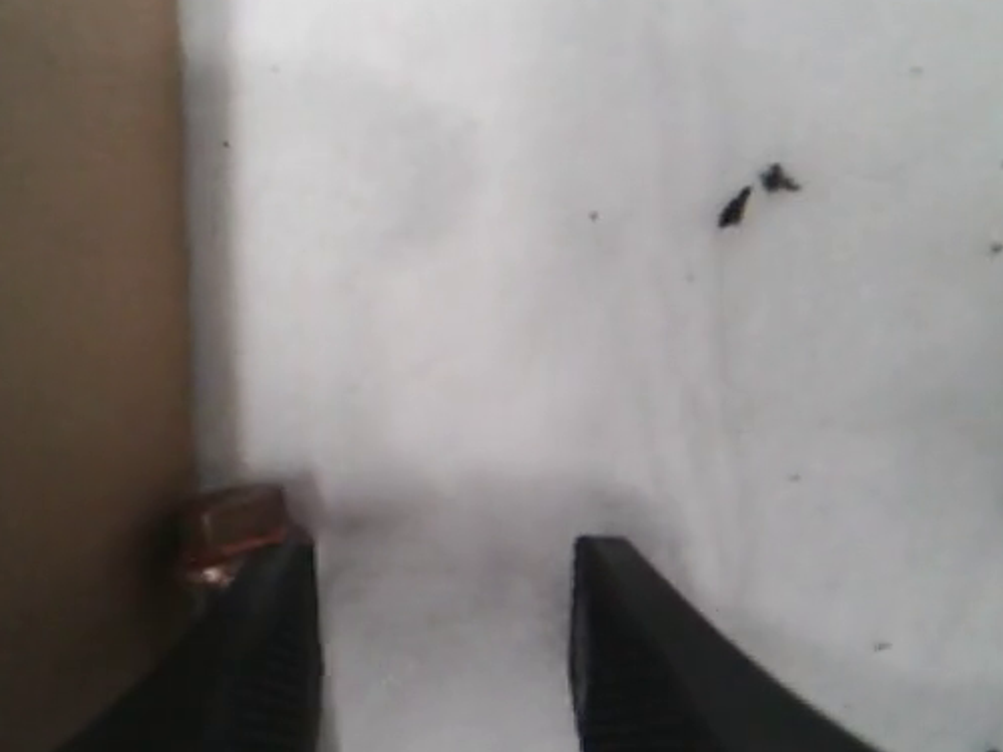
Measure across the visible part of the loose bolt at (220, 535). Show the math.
Physical span ≈ 1.6 cm
Endpoints: (177, 557), (287, 503)
Span in pixels = sqrt((287 - 177)^2 + (557 - 503)^2) = 123 px
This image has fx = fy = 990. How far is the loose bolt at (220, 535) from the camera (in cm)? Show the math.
Depth = focal length * physical span / span in pixels = 990 * 1.6 / 123 = 12.9 cm
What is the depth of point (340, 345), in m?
0.141
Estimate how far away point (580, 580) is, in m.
0.109
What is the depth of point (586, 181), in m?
0.134
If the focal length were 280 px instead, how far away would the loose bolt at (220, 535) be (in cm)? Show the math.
Depth = focal length * physical span / span in pixels = 280 * 1.6 / 123 = 3.6 cm
